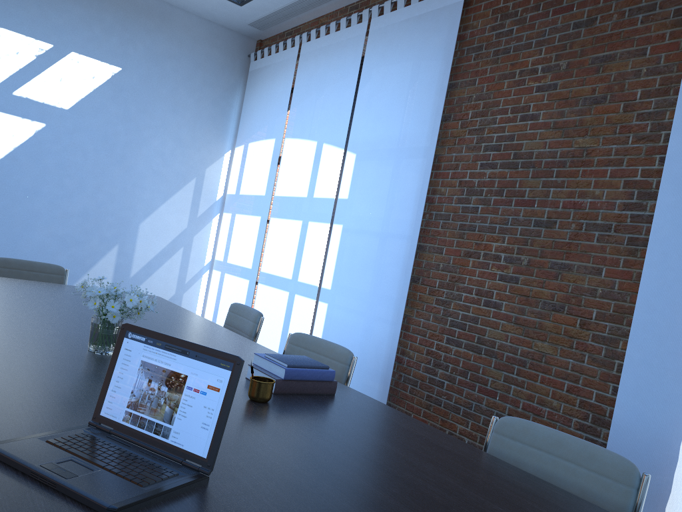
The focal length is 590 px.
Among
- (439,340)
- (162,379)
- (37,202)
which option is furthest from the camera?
(37,202)

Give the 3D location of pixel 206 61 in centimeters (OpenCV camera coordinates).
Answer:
(-170, -274, 744)

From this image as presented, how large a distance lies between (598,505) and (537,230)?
239cm

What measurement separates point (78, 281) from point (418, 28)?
4.71m

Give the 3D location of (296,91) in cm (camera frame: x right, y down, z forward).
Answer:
(-50, -210, 661)

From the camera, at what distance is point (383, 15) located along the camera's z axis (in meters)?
5.49

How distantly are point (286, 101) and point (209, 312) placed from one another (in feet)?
9.34

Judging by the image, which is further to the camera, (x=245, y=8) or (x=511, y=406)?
(x=245, y=8)

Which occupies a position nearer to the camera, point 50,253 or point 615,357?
point 615,357

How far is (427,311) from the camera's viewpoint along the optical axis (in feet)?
15.2

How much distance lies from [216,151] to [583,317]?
17.9 ft

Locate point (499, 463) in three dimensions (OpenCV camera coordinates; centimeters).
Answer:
(51, 59, 188)

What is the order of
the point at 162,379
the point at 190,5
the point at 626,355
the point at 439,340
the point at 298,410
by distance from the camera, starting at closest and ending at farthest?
1. the point at 162,379
2. the point at 298,410
3. the point at 626,355
4. the point at 439,340
5. the point at 190,5

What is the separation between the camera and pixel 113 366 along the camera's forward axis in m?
1.50

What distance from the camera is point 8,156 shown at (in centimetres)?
634

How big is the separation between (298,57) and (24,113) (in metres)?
3.07

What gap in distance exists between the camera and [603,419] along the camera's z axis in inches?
133

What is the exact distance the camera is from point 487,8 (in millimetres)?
4539

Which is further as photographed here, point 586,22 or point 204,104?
point 204,104

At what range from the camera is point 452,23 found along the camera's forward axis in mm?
4720

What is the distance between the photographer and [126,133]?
6996 millimetres

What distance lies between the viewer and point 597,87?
3701mm

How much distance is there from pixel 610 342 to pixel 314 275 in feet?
10.0
